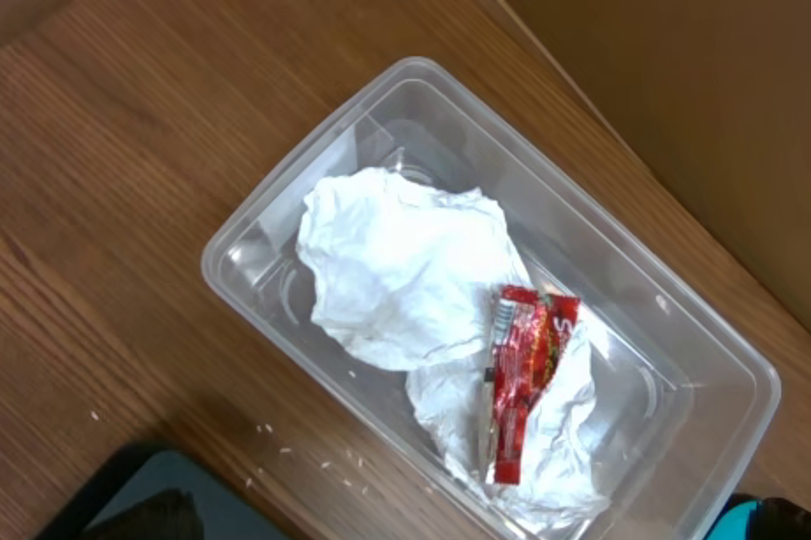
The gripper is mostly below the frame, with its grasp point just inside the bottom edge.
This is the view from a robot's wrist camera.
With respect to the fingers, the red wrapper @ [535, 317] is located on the right.
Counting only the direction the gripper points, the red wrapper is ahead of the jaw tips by 29.0 cm.
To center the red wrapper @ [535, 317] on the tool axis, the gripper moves 4.1 cm to the right and 10.4 cm down.
